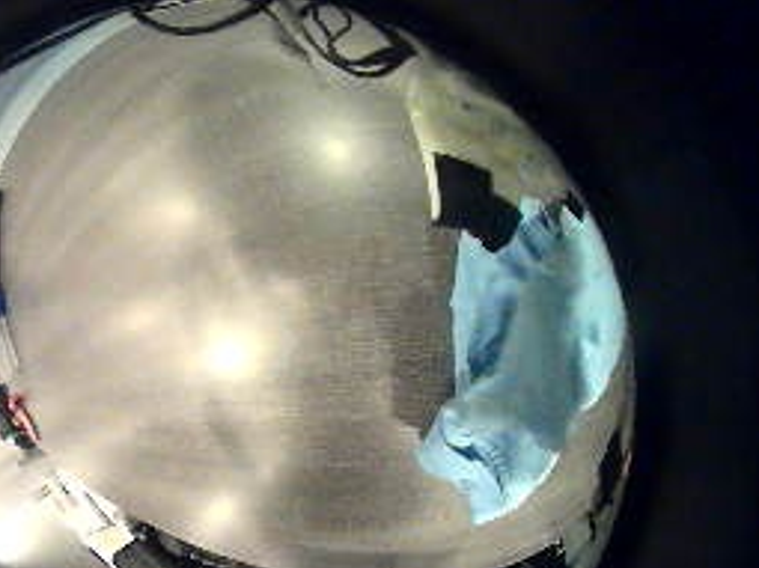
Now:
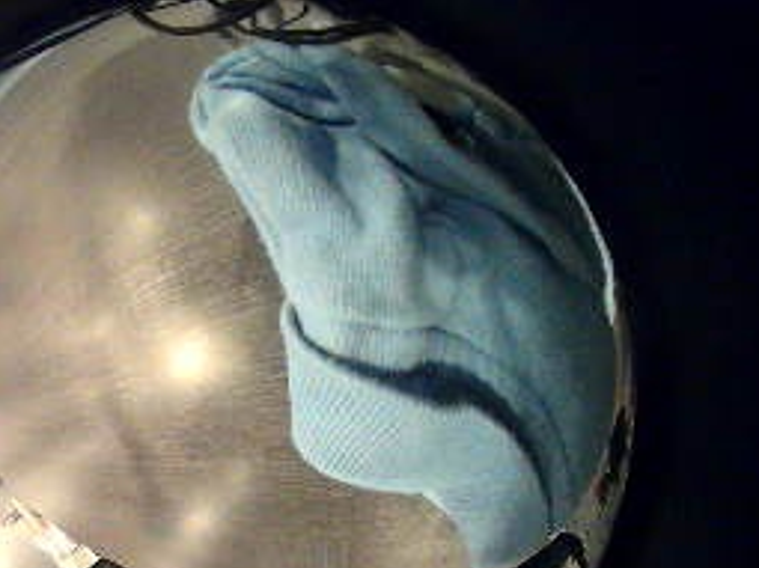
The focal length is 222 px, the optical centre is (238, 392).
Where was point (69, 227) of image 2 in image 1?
[273, 301]
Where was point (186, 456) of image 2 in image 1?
[329, 457]
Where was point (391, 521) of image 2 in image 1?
[435, 500]
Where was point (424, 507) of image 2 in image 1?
[453, 492]
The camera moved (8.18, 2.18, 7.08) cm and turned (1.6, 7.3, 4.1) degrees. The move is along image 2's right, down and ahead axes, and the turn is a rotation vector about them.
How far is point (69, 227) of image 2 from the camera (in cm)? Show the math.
Match in image 1: (273, 301)
Lens distortion: too large to triangulate
Estimated depth: about 7.4 cm
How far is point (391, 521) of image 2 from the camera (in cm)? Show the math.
Match in image 1: (435, 500)
Lens distortion: too large to triangulate
Estimated depth: about 8.7 cm
